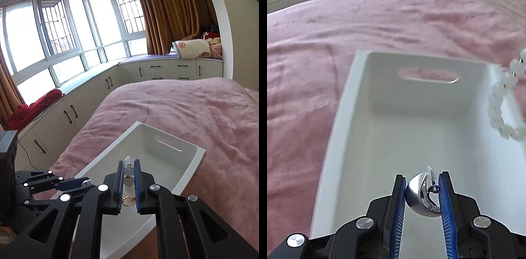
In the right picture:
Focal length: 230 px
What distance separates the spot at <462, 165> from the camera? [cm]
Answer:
The distance from the camera to the spot at <462, 165> is 28.1 centimeters.
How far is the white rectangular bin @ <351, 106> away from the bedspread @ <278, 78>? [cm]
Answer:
The Euclidean distance from the white rectangular bin @ <351, 106> to the bedspread @ <278, 78> measures 25.1 centimeters.
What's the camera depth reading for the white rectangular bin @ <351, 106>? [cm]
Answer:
Looking through the camera, the white rectangular bin @ <351, 106> is about 20.4 centimeters away.
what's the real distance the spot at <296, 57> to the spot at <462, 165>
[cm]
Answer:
The 3D distance between the spot at <296, 57> and the spot at <462, 165> comes to 36.9 centimeters.
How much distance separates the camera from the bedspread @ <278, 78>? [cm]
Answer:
The camera is separated from the bedspread @ <278, 78> by 36.5 centimeters.
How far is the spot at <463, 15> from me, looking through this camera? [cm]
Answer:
The image puts the spot at <463, 15> at a depth of 50.9 centimeters.
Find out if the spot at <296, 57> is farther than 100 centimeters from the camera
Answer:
No.
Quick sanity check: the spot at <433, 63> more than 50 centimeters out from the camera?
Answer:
No.
